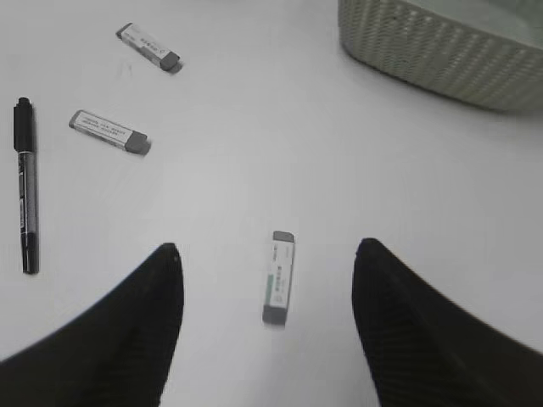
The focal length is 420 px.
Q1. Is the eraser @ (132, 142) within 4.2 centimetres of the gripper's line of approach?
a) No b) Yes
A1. a)

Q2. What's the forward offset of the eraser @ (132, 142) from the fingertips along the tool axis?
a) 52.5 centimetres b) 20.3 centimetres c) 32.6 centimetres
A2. b)

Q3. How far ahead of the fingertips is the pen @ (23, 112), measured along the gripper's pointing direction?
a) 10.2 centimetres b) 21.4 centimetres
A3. b)

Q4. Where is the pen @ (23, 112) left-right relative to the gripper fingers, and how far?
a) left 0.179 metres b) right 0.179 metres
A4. a)

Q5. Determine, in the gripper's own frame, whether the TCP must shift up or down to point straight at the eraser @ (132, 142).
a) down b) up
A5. a)

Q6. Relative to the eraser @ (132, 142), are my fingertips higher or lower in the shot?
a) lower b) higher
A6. a)

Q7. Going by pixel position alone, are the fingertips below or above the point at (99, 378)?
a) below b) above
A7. b)

